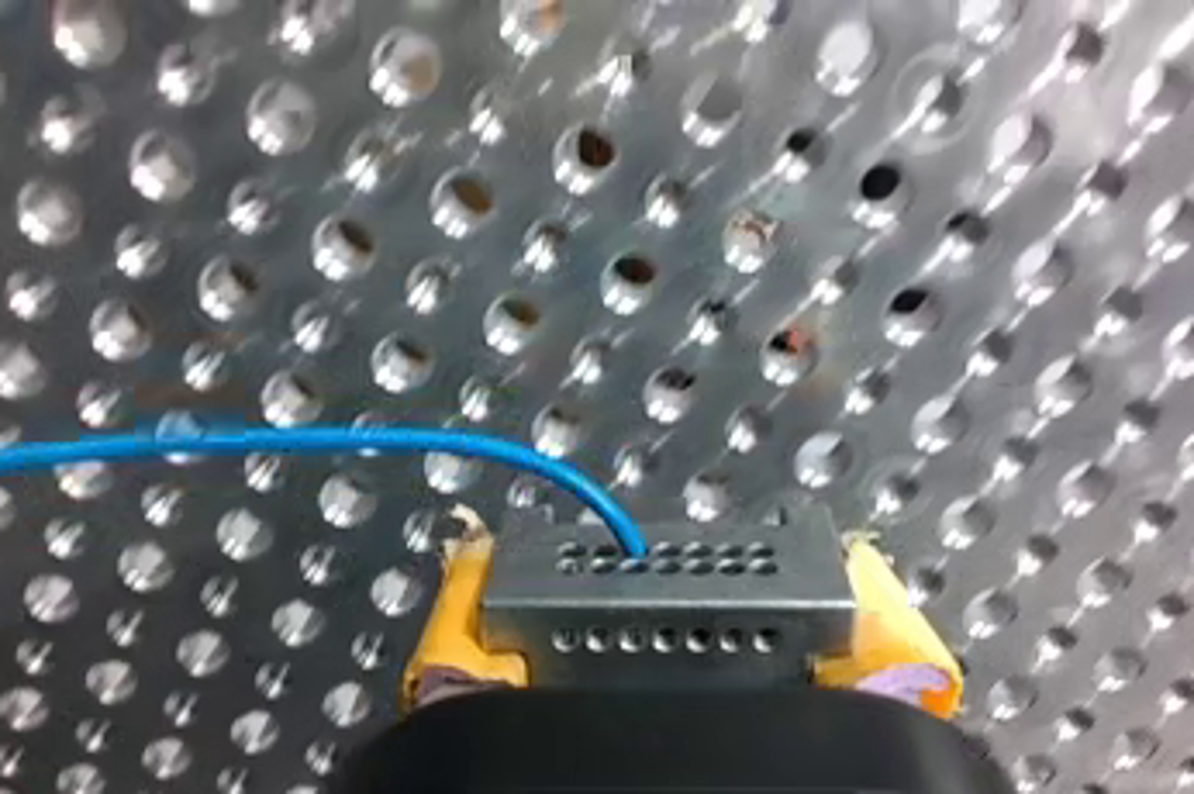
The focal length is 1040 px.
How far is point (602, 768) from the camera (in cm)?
7.9
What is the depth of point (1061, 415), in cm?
17.2
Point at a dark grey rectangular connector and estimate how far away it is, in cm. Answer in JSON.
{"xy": [709, 612], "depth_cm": 11.1}
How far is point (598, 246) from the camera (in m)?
0.160
